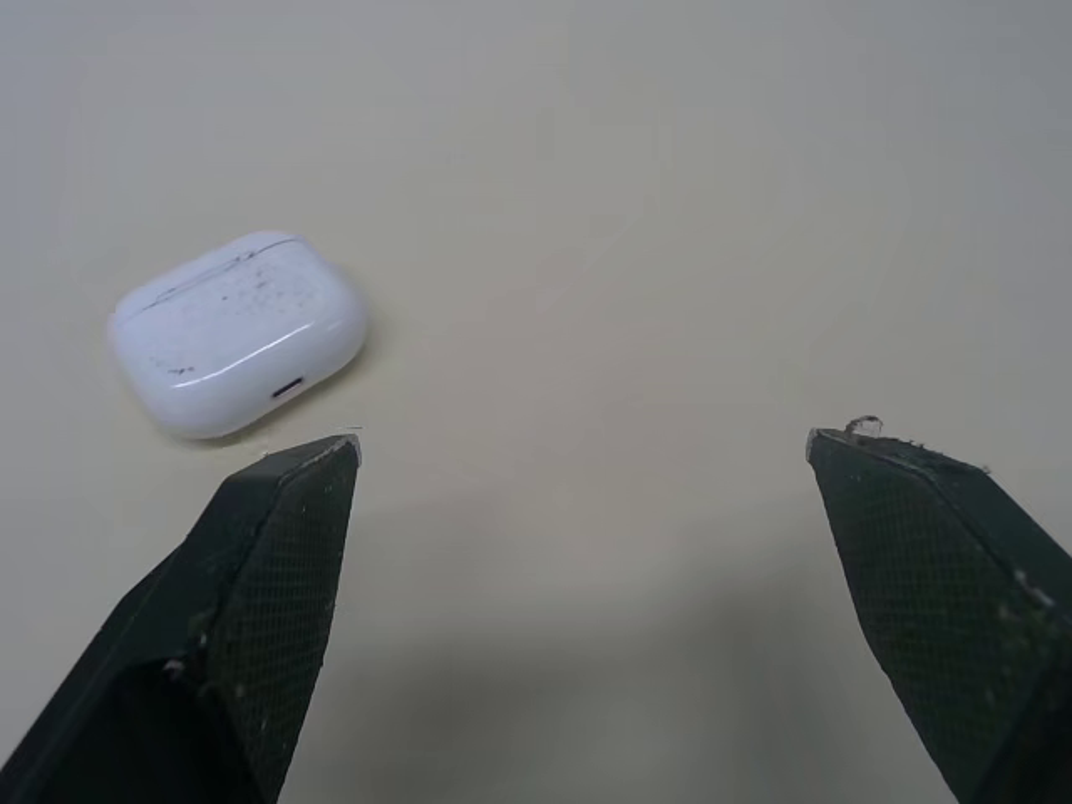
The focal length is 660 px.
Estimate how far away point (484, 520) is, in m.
0.121
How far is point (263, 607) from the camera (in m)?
0.065
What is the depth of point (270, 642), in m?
0.066
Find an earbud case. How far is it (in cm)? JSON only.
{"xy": [240, 332], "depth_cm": 13.6}
